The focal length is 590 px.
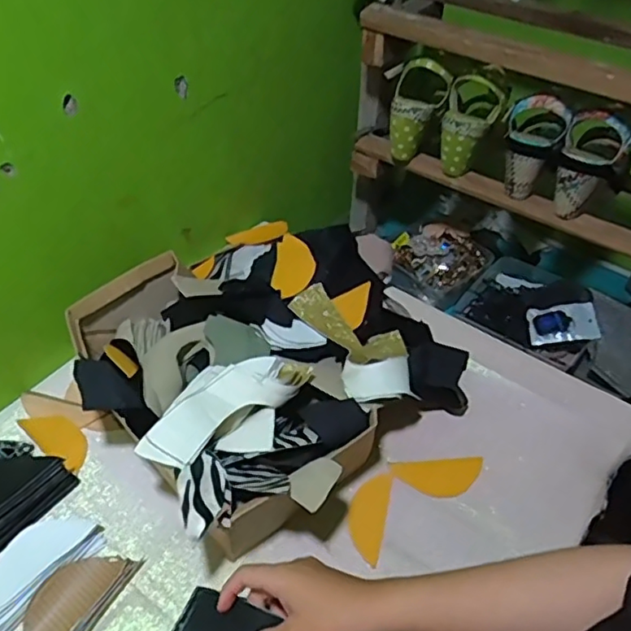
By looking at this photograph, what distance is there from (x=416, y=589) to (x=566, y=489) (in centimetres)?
30.3

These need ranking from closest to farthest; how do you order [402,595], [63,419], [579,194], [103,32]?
1. [402,595]
2. [103,32]
3. [63,419]
4. [579,194]

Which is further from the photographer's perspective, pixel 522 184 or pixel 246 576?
pixel 522 184

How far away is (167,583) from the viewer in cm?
57.6

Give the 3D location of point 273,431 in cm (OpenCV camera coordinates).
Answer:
(-4.2, 11.5, 58.6)

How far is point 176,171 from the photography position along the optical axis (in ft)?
2.463

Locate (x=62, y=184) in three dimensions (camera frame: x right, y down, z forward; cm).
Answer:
(-26.4, -13.6, 61.7)

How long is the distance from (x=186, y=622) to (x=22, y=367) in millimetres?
360

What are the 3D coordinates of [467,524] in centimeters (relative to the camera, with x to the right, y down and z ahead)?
(16.2, 22.1, 62.8)

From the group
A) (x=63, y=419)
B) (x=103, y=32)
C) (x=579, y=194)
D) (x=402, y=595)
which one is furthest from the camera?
(x=579, y=194)

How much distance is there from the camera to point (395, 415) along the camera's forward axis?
0.718 m

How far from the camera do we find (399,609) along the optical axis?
0.441 m

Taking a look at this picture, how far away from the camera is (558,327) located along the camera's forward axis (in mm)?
905

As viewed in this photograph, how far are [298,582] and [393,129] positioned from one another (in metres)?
0.646

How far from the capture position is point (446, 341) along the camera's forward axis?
2.536 feet

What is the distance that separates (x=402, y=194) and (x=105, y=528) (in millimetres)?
921

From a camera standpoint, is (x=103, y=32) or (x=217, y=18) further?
(x=217, y=18)

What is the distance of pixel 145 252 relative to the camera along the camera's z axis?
765 millimetres

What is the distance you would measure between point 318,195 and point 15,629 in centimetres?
74.5

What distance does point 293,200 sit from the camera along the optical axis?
982mm

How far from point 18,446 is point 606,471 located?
0.664 metres

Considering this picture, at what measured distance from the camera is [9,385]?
68.6 cm

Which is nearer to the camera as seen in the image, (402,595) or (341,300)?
(402,595)
